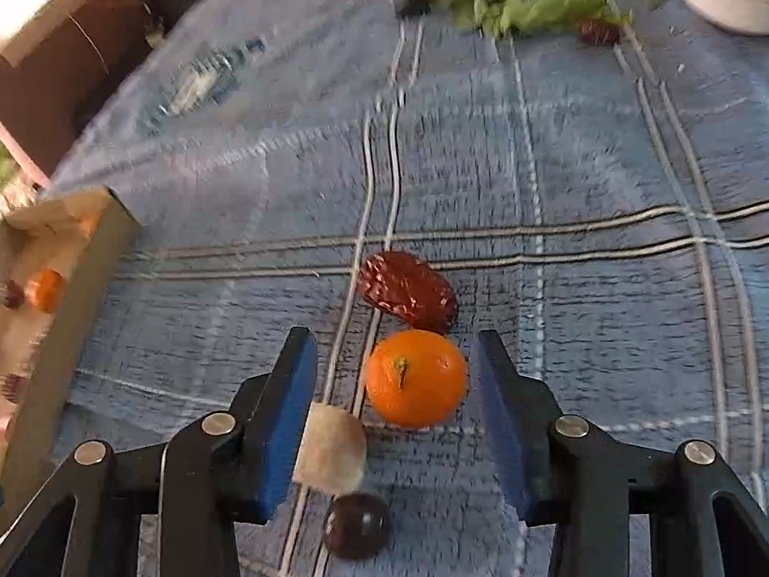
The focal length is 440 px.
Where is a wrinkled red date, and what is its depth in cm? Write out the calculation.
Pixel: (409, 301)
Edge pixels: (362, 262), (457, 316)
Size in the image = √((457 − 362)² + (316 − 262)²) = 109 px
Actual size ≈ 4.3 cm
Distance = focal length × actual size / size in the image = 440 × 4.3 / 109 = 17.4 cm
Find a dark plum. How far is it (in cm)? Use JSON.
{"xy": [356, 525], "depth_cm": 11.9}
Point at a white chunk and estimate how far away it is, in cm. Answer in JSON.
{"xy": [333, 456], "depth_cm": 13.2}
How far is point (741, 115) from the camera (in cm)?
18.0
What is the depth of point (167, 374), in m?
0.201
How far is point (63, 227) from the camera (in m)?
0.306
